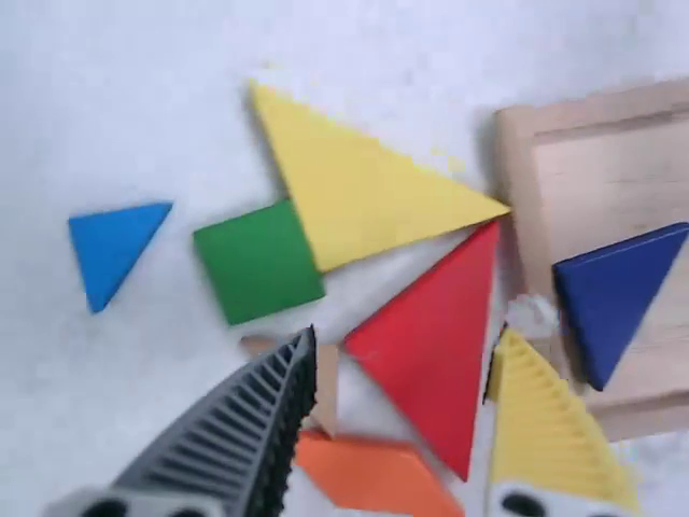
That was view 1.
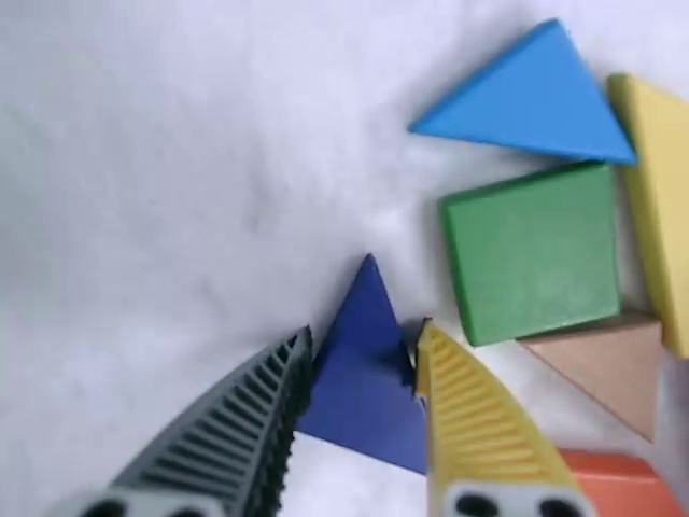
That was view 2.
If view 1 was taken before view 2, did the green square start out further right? no
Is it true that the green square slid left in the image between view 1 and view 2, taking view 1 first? no
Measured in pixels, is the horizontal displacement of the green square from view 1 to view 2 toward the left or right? right
